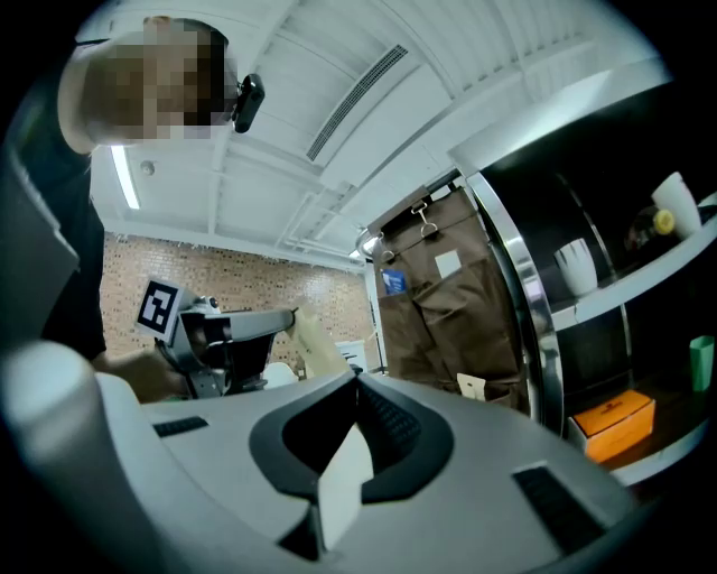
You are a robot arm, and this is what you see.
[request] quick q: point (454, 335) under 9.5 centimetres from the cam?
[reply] no
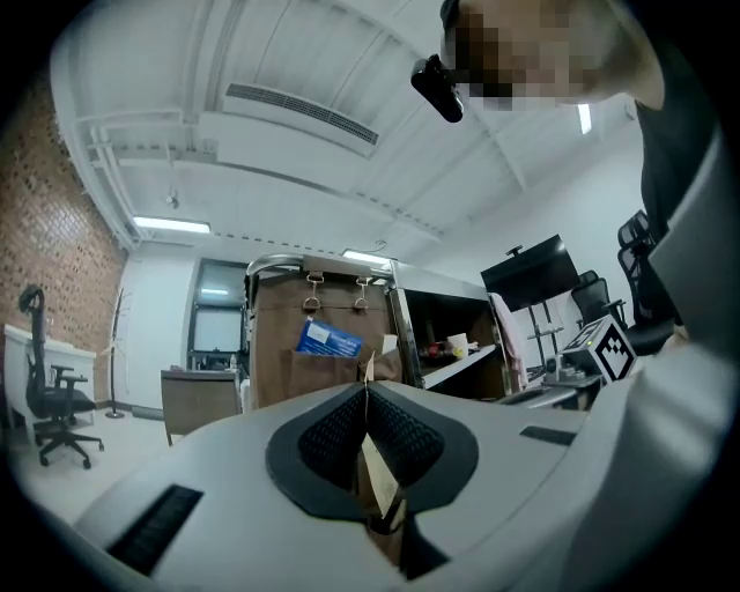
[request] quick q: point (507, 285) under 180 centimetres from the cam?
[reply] no
